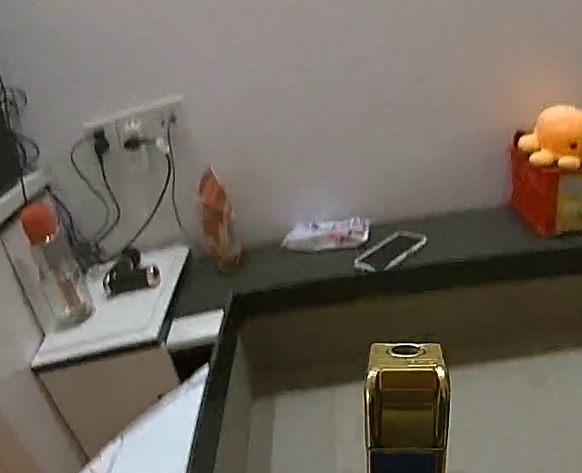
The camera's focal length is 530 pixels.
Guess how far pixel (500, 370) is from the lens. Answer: 25.9 centimetres
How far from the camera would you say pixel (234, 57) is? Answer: 112.6 centimetres
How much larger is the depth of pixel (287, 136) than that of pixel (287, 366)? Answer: 91.4 centimetres
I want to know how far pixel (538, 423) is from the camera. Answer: 21.9 centimetres
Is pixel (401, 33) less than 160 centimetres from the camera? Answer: Yes
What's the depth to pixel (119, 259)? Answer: 119.2 centimetres
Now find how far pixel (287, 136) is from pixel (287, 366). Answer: 96.1 centimetres
